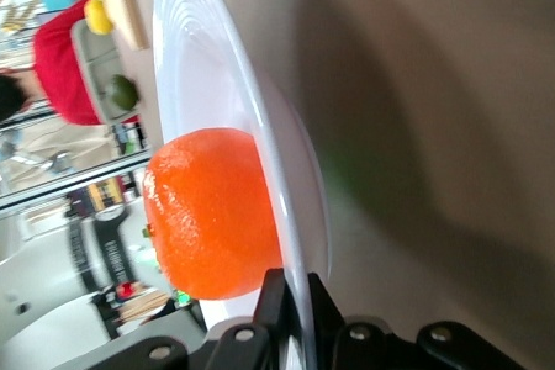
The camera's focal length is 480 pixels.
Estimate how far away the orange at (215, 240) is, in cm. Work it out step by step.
Physical size ≈ 6.9 cm
Endpoints: (188, 134), (231, 298)
Size in the image = √((231 − 188)² + (298 − 134)²) = 170 px
Distance from the camera = focal length × physical size / size in the image = 480 × 6.9 / 170 = 19.5 cm
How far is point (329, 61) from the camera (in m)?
0.194
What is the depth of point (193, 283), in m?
0.187
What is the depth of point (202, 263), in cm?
18.2
